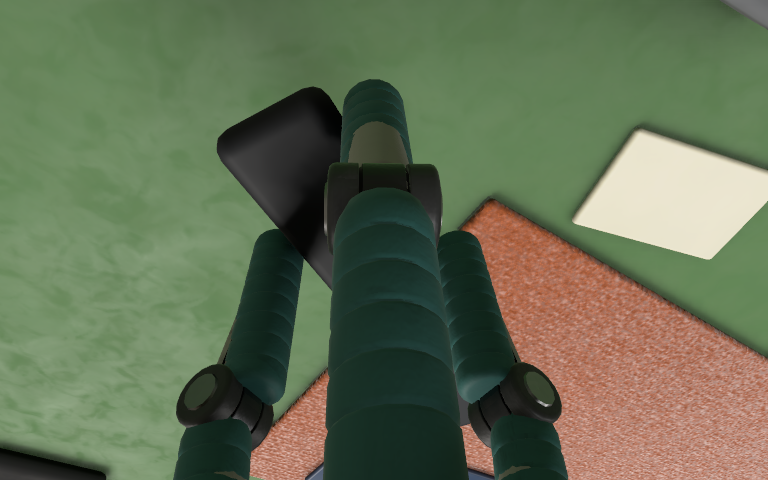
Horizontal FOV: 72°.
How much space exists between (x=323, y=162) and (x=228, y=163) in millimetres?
22

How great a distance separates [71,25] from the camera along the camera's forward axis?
1.061 ft

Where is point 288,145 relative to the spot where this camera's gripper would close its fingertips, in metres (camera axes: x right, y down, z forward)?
(-0.018, -0.019, -0.014)

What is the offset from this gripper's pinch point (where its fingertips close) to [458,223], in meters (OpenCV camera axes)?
(0.064, -0.012, 0.302)

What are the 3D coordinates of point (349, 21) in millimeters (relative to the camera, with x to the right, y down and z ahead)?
(-21, -135, 327)

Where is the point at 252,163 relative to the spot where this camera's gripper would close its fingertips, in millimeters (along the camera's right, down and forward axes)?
(-27, -16, -12)

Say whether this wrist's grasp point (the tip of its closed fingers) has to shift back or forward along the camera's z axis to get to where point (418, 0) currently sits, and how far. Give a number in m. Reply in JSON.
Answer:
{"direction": "forward", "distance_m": 0.189}

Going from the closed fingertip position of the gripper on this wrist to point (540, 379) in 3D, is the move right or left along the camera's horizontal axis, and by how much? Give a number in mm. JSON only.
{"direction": "right", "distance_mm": 37}

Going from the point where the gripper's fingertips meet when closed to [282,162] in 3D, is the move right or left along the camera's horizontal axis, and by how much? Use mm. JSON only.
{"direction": "left", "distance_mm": 20}

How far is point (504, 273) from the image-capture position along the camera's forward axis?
1.500 feet

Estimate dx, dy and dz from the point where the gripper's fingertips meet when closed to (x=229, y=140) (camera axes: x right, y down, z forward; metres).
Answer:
(-0.031, -0.021, -0.014)

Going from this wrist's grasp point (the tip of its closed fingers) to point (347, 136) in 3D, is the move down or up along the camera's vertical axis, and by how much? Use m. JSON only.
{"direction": "up", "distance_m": 0.018}

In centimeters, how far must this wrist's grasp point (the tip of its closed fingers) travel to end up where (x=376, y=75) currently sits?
24.4

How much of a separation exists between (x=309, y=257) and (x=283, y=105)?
0.138ft

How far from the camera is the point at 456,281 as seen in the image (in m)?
0.132

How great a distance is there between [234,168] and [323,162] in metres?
0.020

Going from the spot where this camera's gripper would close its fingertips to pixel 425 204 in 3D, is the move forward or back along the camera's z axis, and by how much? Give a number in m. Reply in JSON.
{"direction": "back", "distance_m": 0.058}

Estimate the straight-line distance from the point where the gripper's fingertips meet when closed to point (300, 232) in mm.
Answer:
18

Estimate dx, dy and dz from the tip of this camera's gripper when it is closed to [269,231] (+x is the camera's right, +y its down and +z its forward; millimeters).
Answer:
(-28, -1, 11)

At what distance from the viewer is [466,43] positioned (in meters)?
0.338
